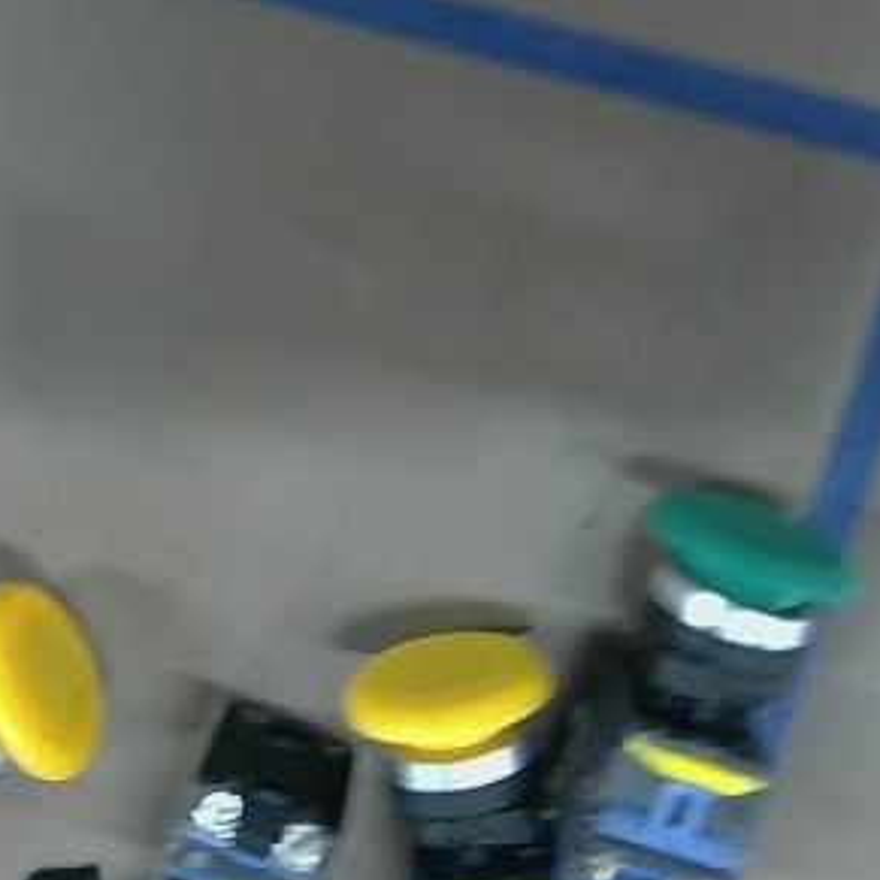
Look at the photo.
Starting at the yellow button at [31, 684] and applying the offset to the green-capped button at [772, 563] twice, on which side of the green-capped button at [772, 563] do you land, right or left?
right
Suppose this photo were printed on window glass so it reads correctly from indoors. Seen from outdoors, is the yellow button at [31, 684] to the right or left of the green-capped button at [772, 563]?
right
